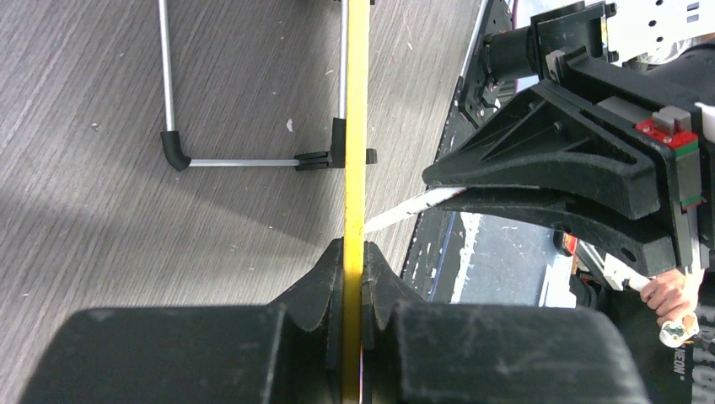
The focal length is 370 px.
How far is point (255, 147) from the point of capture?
0.896ft

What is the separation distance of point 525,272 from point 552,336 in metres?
0.678

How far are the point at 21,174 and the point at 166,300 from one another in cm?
10.5

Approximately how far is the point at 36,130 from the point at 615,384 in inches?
9.87

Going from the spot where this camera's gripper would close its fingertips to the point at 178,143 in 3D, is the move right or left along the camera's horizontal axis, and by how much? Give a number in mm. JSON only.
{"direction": "left", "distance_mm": 112}

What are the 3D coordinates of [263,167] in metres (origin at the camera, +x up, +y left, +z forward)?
(0.029, 0.072, 0.279)

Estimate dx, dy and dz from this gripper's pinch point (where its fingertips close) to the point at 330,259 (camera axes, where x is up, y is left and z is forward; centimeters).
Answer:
(0.0, 0.6, -3.2)

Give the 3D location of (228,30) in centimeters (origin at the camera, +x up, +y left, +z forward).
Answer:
(12.2, 9.1, 25.5)

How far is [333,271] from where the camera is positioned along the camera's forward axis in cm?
10.6

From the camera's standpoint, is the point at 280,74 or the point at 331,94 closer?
the point at 280,74

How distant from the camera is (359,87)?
0.110 meters

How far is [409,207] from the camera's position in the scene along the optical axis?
223 millimetres

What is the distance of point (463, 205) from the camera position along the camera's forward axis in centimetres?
21.2

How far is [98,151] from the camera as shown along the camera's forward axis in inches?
8.11

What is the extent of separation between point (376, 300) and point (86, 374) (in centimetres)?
6.1

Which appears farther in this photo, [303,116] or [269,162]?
[303,116]

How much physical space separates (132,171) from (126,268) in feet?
0.194

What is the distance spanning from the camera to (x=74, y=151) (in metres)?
0.198

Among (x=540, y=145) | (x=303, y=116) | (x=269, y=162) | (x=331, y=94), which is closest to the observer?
(x=540, y=145)

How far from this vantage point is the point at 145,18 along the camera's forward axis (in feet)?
0.718

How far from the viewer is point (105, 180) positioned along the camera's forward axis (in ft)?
0.686

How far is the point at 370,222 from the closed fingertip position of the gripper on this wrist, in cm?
8.5

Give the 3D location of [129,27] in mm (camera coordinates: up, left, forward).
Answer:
(105, 135, 213)

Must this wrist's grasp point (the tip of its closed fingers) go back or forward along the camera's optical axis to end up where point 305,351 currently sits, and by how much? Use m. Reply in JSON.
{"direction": "back", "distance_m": 0.104}

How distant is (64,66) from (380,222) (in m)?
0.195

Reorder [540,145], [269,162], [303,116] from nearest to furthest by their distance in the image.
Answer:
[540,145] < [269,162] < [303,116]
